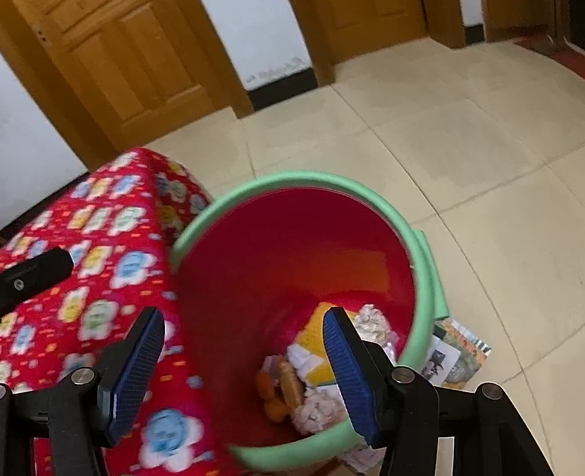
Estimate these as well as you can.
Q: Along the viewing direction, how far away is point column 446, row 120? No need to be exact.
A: 1091 millimetres
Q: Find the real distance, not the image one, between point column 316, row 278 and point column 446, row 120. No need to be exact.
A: 1043 millimetres
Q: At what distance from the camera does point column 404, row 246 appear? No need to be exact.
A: 222 millimetres
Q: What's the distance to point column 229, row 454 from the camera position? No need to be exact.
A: 148 millimetres
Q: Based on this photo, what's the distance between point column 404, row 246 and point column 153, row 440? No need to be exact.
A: 206 millimetres
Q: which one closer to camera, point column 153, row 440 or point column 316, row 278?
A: point column 153, row 440
